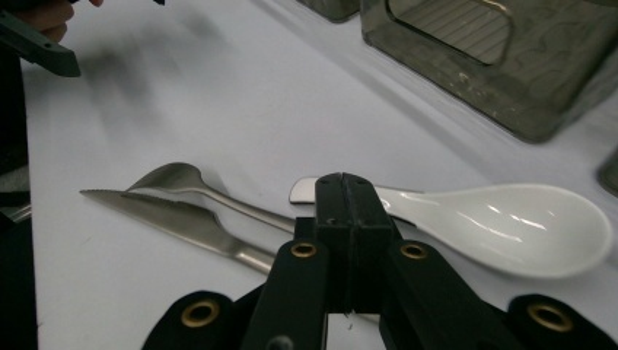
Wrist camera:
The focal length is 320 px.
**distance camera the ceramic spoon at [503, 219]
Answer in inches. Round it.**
5 in

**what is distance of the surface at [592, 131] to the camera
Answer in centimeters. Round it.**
16 cm

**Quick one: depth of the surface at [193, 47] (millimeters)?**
291 mm

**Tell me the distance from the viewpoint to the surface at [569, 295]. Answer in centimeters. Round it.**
13 cm

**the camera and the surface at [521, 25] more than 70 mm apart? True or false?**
true

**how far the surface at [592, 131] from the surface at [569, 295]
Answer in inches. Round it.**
4 in

